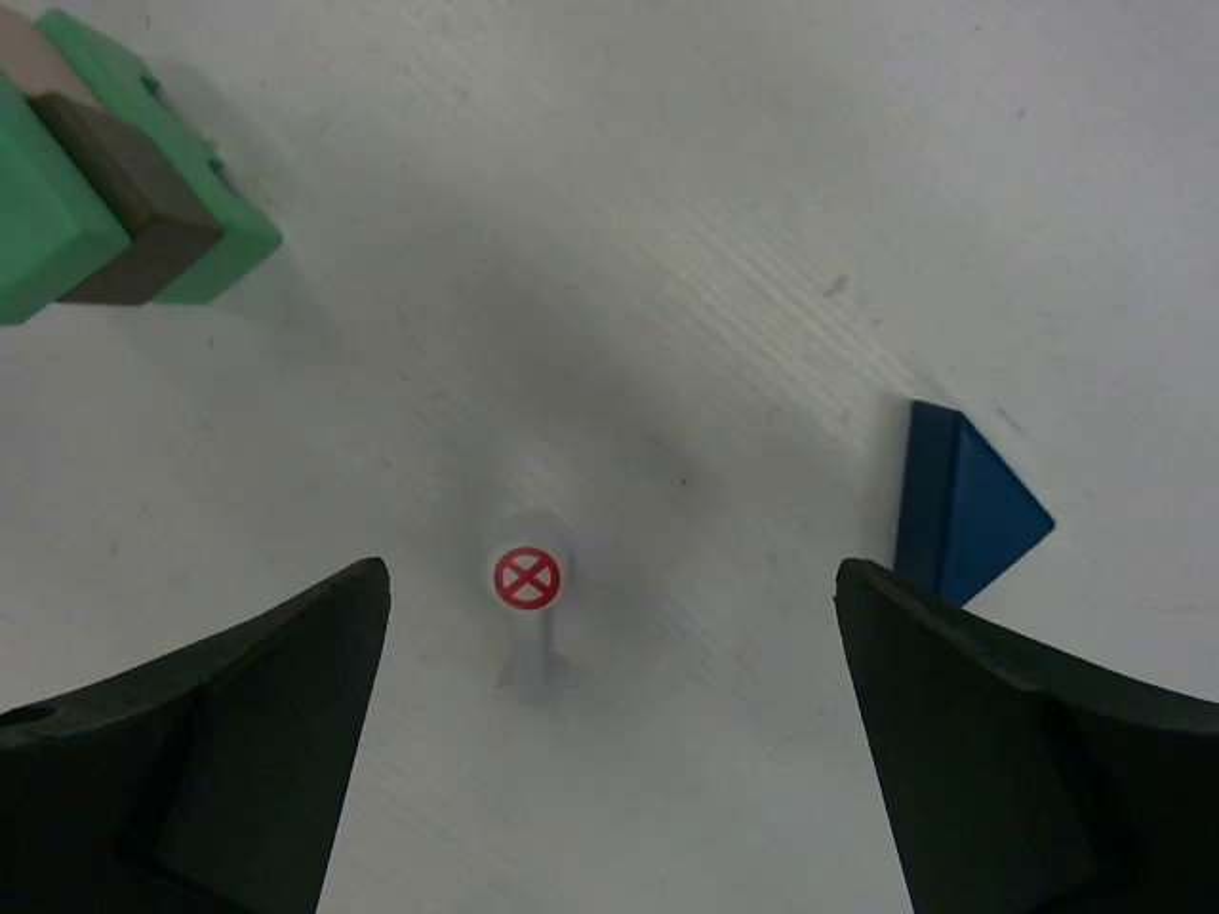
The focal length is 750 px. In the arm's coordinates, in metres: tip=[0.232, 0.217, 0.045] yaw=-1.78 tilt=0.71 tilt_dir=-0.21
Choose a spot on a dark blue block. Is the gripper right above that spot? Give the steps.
Dark blue block: pixel (972, 518)
Spot straight below the gripper: (619, 495)
Gap right in the image ≈ 0.086 m
Gap up in the image ≈ 0.001 m
Image right, in the arm's axes = (cos(yaw), sin(yaw)) = (cos(-1.78), sin(-1.78)) = (-0.208, -0.978)
Image up, in the arm's axes = (-sin(yaw), cos(yaw)) = (0.978, -0.208)
Move = gap right * image right + gap up * image up = 0.086 * (-0.208, -0.978) + 0.001 * (0.978, -0.208) = (-0.017, -0.084) m
Goal = tip + move = (0.232, 0.217) + (-0.017, -0.084) = (0.215, 0.133) m
Distance to move = sqrt((-0.017)^2 + (-0.084)^2) = 0.086 m
Lined up (within 0.02 m)? 0.086 >= 0.02, so no
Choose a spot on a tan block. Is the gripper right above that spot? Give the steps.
Tan block: pixel (40, 67)
Spot straight below the gripper: (619, 495)
Gap right in the image ≈ -0.115 m
Gap up in the image ≈ 0.096 m
Image right, in the arm's axes = (cos(yaw), sin(yaw)) = (cos(-1.78), sin(-1.78)) = (-0.208, -0.978)
Image up, in the arm's axes = (-sin(yaw), cos(yaw)) = (0.978, -0.208)
Move = gap right * image right + gap up * image up = -0.115 * (-0.208, -0.978) + 0.096 * (0.978, -0.208) = (0.118, 0.093) m
Goal = tip + move = (0.232, 0.217) + (0.118, 0.093) = (0.350, 0.310) m
Distance to move = sqrt(0.118^2 + 0.093^2) = 0.150 m
Lined up (within 0.02 m)? 0.150 >= 0.02, so no
